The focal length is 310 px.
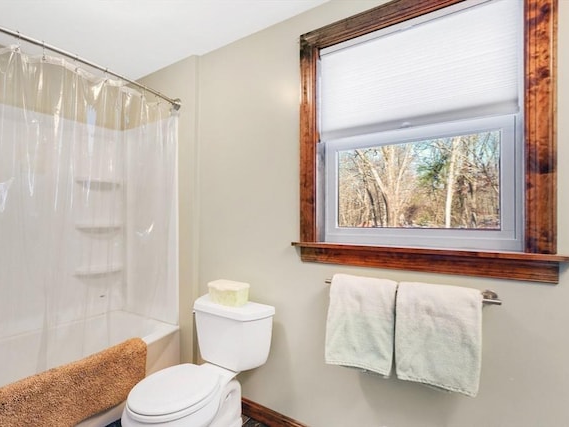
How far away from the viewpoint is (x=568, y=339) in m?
1.14

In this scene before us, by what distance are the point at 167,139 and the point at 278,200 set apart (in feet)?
3.18

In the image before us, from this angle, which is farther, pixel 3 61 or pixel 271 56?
pixel 271 56

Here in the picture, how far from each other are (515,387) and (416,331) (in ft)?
1.31

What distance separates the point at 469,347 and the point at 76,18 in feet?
8.19

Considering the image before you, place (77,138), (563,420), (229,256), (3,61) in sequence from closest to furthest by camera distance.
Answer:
(563,420) → (3,61) → (77,138) → (229,256)

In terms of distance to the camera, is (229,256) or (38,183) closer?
(38,183)

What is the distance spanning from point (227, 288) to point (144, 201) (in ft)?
2.87

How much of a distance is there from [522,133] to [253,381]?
6.04ft

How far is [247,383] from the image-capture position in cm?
190

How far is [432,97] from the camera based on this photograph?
1416 millimetres

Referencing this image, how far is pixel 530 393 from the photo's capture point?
3.91 feet

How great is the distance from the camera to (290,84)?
1.74 m

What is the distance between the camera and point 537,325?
118 centimetres

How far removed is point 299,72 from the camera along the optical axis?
1.70 meters

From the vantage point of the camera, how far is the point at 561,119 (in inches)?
44.9

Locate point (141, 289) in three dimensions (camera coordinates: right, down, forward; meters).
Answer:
(-0.98, 0.52, 2.10)

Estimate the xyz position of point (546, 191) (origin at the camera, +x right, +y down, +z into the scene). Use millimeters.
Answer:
(936, -79, 1143)

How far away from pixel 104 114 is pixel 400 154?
1.62 meters

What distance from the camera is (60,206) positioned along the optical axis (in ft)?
5.10

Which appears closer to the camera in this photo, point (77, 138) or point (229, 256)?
point (77, 138)

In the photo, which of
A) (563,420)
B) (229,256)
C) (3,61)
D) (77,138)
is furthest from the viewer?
(229,256)

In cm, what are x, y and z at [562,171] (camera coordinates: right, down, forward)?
(99, -15, 114)
